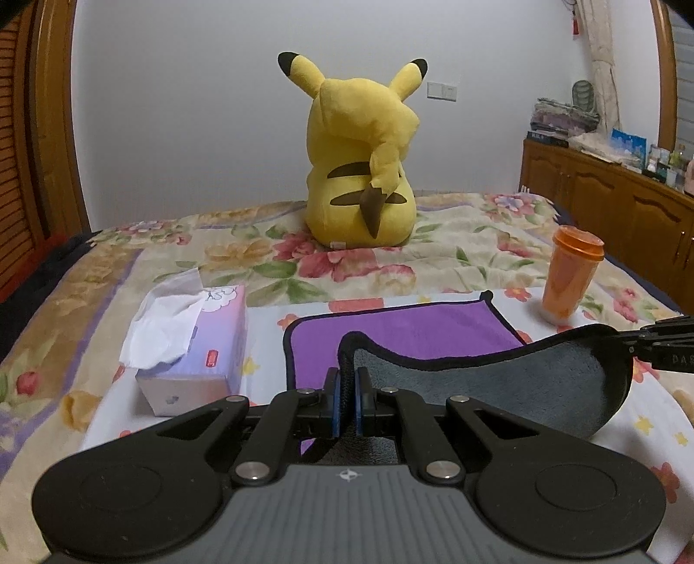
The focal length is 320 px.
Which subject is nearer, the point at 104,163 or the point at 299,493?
the point at 299,493

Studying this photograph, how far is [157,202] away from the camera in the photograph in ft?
4.58

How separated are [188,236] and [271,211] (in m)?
0.23

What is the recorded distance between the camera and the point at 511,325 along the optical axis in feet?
1.33

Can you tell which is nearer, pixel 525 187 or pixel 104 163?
pixel 104 163

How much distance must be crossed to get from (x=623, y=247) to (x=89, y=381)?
5.690 ft

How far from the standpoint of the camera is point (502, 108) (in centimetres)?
144.9

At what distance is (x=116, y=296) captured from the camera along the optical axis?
450 mm

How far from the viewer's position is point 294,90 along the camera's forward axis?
1266mm

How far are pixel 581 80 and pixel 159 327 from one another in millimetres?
2360

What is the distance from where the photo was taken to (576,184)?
1.26 m

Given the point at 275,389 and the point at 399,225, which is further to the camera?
the point at 399,225

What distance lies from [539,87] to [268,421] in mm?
2184

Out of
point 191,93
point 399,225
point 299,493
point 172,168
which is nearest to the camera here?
point 299,493

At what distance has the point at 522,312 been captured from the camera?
1.423ft

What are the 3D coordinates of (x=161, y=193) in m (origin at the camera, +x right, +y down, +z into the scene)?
(-0.966, -0.543, 1.377)

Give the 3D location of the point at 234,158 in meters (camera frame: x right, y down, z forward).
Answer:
(-0.560, -0.683, 1.380)

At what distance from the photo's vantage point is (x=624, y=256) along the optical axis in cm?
103.5

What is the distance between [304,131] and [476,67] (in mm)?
1010

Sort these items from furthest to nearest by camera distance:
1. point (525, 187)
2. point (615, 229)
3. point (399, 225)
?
1. point (525, 187)
2. point (615, 229)
3. point (399, 225)

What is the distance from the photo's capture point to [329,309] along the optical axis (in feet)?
1.41

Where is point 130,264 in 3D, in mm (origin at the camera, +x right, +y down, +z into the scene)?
(-449, -72, 544)

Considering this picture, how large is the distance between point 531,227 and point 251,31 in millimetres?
1450
